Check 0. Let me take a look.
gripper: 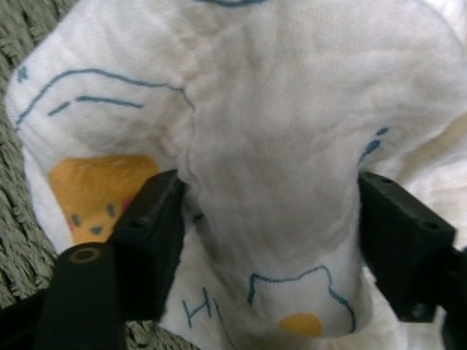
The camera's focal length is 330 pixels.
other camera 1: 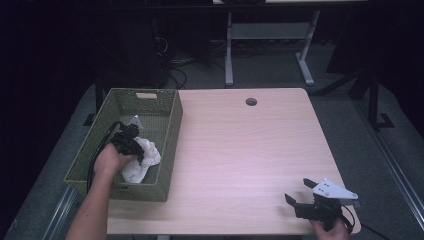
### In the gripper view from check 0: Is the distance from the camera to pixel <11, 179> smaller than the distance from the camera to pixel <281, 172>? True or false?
false

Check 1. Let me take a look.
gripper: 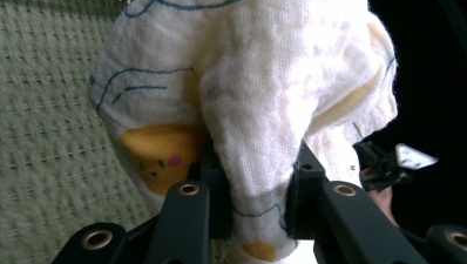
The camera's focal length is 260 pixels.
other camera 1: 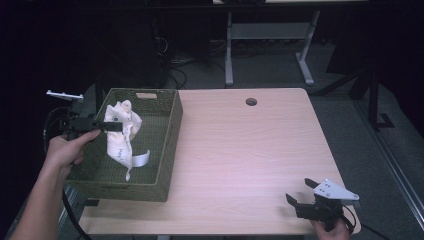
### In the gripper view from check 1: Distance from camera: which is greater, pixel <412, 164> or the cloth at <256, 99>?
pixel <412, 164>

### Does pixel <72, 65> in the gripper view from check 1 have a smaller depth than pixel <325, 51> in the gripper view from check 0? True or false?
false

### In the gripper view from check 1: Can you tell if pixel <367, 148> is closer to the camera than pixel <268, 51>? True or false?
false

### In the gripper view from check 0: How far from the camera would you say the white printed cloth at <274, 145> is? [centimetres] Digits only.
8.1

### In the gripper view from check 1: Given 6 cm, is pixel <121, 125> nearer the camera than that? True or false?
false

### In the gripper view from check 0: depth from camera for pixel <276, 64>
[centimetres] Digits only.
7.5

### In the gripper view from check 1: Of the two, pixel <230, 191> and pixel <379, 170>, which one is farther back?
pixel <379, 170>

